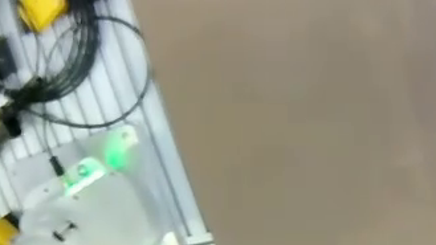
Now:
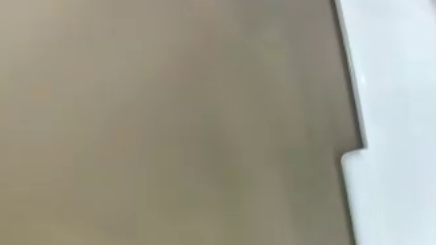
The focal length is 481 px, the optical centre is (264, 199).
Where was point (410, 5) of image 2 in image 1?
out of view
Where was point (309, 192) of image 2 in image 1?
[423, 84]
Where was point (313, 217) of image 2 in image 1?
[426, 102]
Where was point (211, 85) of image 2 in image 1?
[355, 11]
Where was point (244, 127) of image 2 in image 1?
[377, 38]
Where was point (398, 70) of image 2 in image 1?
out of view
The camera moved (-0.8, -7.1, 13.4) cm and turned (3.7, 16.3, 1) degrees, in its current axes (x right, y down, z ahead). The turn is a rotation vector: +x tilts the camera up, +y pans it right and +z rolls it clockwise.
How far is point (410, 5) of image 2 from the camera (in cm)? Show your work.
Match in image 1: out of view, so can't triangulate
Depth by eye ≈ 25.1 cm
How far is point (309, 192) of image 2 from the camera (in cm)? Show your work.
Match in image 1: (423, 84)
Lens distortion: too large to triangulate
Depth by eye ≈ 29.1 cm
